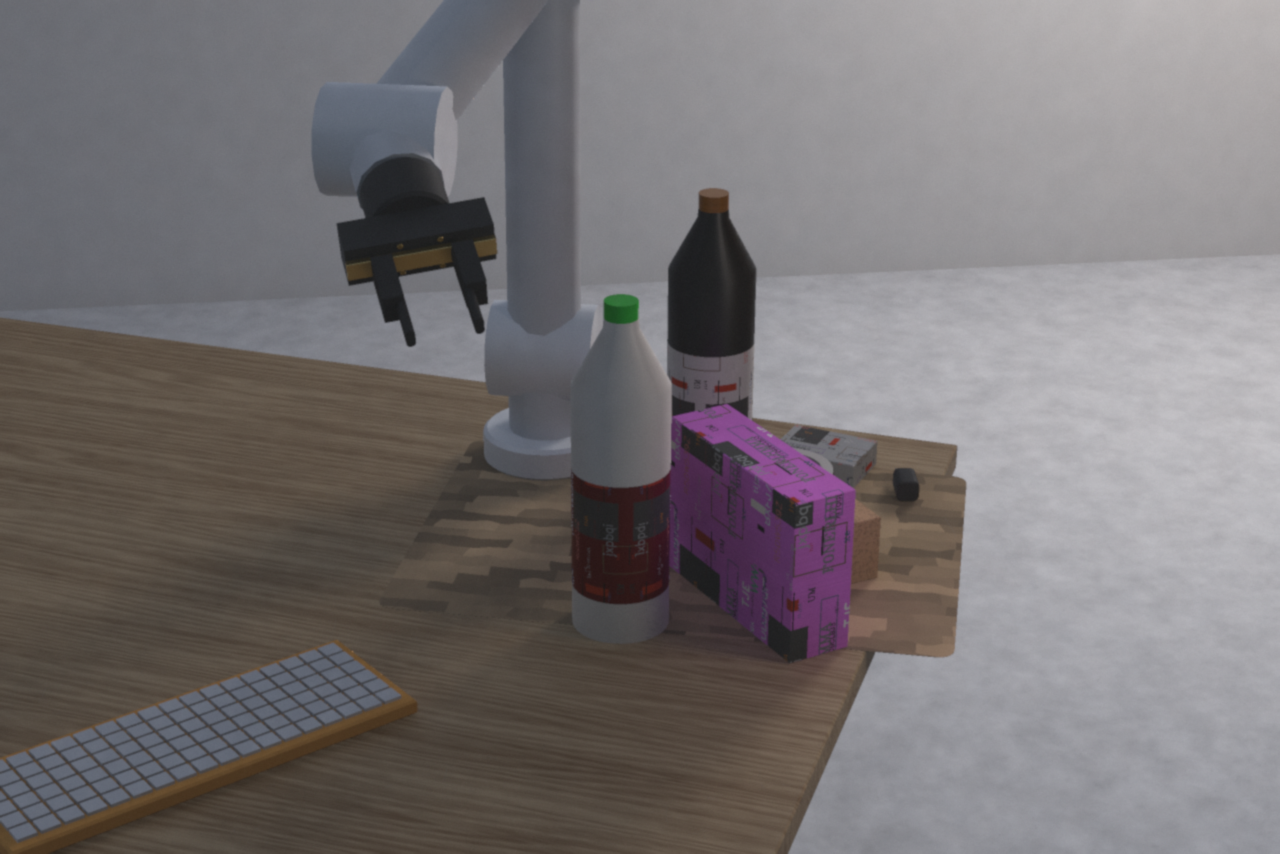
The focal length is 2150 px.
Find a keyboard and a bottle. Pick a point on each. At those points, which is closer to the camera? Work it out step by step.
Keyboard: pixel (189, 746), depth ≈ 173.0 cm
Bottle: pixel (711, 313), depth ≈ 210.3 cm
Compare the depths: 173.0 < 210.3
Answer: keyboard
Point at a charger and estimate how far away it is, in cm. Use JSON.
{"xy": [906, 484], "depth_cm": 217.1}
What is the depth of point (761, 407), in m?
4.096
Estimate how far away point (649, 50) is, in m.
4.502
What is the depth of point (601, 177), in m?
4.601
